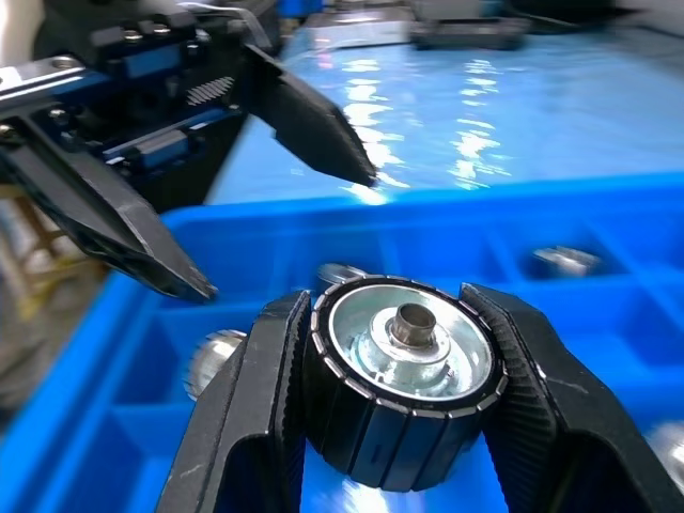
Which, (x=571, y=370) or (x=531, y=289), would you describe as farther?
(x=531, y=289)

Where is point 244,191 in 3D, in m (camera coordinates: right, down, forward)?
(-0.078, -0.056, 0.353)

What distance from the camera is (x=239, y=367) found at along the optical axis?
2.70 inches

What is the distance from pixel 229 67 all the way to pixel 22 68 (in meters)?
0.067

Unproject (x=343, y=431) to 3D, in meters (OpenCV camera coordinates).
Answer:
(0.001, 0.030, 0.072)

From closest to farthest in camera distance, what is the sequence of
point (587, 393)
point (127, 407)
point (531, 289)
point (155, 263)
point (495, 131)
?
1. point (587, 393)
2. point (155, 263)
3. point (127, 407)
4. point (531, 289)
5. point (495, 131)

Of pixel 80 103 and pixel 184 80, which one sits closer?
pixel 80 103

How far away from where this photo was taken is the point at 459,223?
21.4 centimetres

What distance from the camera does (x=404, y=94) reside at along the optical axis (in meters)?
0.536

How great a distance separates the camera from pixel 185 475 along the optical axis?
54 mm

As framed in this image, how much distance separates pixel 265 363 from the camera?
69 millimetres

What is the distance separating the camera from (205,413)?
0.062 m

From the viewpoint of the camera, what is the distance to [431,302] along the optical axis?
0.087 m

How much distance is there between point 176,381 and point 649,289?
210 millimetres

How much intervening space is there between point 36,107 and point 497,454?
5.60 inches

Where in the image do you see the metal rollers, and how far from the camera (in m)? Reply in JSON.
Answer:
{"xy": [405, 374], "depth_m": 0.069}

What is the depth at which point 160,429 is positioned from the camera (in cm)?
14.9

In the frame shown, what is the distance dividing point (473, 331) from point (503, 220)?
15.0 cm
